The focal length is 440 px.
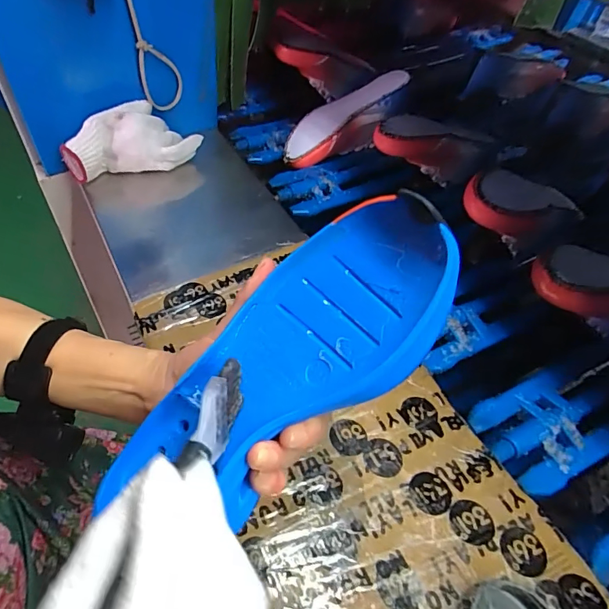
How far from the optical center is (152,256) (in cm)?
80.9

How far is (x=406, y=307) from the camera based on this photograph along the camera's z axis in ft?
0.780

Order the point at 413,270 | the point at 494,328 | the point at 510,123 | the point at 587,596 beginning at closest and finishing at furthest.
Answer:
the point at 413,270, the point at 587,596, the point at 494,328, the point at 510,123

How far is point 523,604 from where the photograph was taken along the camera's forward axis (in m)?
0.365

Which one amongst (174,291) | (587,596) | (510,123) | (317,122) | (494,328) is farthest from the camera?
(510,123)

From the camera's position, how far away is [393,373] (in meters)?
0.239

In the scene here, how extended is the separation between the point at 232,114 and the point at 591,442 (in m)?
0.699

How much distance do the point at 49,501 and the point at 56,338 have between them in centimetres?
18.9

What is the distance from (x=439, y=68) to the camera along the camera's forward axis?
951mm

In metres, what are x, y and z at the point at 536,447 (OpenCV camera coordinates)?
(0.216, 0.139, 0.486)

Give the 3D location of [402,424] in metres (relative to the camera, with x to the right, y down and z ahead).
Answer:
(0.084, 0.110, 0.438)

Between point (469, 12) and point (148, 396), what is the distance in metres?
1.105

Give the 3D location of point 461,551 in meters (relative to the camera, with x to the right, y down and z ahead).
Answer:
(0.117, 0.194, 0.384)

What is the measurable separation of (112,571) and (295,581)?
0.699ft

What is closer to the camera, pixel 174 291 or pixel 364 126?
pixel 174 291

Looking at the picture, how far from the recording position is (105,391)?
0.302 metres

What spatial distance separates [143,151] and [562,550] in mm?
604

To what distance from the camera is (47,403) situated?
31.3 cm

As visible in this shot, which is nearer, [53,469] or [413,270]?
[413,270]

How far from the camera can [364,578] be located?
0.358 meters

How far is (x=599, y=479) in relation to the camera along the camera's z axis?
104.0cm

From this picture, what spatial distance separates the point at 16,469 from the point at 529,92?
100.2cm

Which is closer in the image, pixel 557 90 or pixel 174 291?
pixel 174 291
